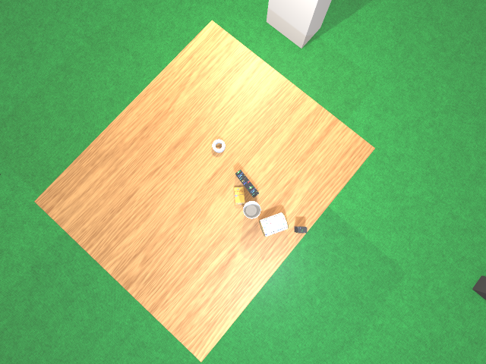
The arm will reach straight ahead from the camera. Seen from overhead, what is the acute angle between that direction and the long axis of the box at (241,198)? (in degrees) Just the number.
4

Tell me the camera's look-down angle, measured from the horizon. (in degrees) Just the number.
82

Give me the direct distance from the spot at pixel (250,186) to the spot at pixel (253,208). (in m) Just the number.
0.102

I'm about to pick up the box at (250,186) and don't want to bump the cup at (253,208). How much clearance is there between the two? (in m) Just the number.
0.024

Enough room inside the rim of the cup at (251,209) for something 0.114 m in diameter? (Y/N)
N

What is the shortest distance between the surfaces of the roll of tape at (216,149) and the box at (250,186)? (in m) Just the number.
0.124

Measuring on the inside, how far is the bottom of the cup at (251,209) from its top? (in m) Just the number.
0.091

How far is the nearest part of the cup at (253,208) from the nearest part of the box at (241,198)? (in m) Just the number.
0.013

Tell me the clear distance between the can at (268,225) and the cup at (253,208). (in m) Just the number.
0.023

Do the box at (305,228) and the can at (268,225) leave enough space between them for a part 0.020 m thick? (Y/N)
Y

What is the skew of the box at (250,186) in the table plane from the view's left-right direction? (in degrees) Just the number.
52

